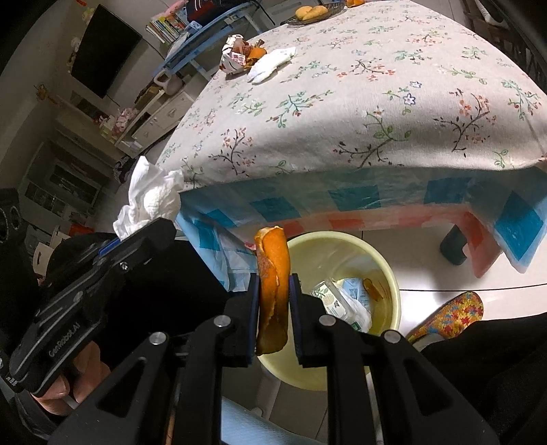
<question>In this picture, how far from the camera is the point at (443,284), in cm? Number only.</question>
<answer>34.3</answer>
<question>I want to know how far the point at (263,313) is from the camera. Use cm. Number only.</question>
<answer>9.9</answer>
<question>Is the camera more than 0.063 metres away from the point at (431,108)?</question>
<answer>Yes</answer>
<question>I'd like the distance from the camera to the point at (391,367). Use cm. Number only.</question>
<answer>4.9</answer>
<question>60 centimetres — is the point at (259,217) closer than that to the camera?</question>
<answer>Yes</answer>
